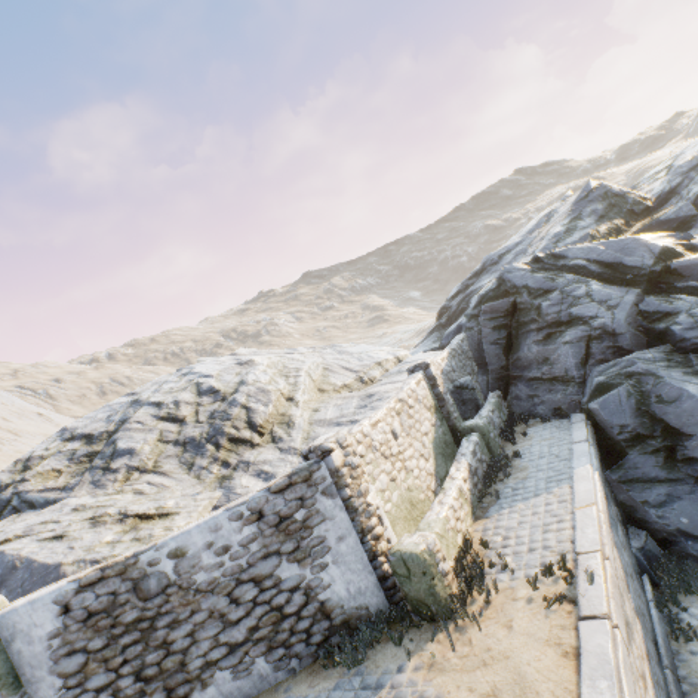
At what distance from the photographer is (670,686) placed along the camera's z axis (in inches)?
309

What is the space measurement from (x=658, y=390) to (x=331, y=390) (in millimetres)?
11412

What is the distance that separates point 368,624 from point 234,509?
2.94 m

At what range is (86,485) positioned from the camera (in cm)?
1387

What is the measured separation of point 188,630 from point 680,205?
71.1 ft

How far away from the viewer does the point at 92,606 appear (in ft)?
24.1

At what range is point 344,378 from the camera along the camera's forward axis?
66.6 feet

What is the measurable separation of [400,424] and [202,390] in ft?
31.8

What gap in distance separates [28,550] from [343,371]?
1354 cm

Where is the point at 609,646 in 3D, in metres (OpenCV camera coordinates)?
(3.05, 3.49, 5.40)

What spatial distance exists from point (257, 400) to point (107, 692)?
9817 millimetres

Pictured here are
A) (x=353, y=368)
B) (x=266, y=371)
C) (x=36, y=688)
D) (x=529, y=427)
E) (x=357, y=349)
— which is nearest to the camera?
(x=36, y=688)

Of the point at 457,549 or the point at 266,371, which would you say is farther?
the point at 266,371

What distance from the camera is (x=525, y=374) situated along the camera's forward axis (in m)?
15.5

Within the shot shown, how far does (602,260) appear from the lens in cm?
1459

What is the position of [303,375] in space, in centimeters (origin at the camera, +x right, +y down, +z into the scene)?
(-186, 114, 1938)

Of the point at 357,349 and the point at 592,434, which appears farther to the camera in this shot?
the point at 357,349

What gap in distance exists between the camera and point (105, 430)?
17403 mm

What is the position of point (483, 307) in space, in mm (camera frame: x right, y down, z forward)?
(4646, -1382, 16272)

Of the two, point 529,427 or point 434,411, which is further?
point 529,427

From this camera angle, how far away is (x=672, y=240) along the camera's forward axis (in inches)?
575

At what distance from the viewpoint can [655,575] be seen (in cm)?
1081

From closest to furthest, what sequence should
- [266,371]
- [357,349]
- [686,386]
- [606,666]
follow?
[606,666] < [686,386] < [266,371] < [357,349]
